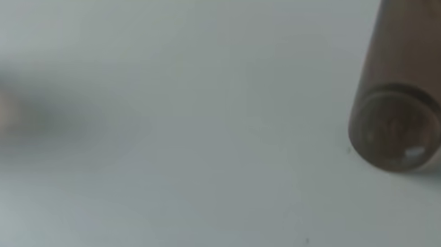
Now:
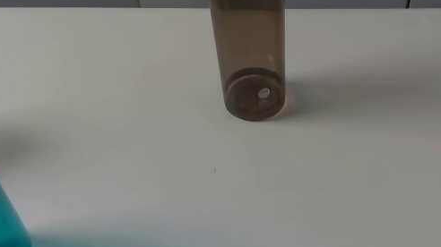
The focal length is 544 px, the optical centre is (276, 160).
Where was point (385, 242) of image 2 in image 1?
out of view
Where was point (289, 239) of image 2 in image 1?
out of view
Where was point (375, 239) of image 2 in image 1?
out of view
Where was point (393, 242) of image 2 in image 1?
out of view
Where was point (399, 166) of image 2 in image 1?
out of view
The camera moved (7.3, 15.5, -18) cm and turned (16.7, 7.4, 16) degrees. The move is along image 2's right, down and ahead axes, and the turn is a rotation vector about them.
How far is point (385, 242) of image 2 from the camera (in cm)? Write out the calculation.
In image 1: out of view, so can't triangulate
Depth by eye ~ 42.8 cm
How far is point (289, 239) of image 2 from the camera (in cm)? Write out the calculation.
In image 1: out of view, so can't triangulate
Depth by eye ~ 43.2 cm
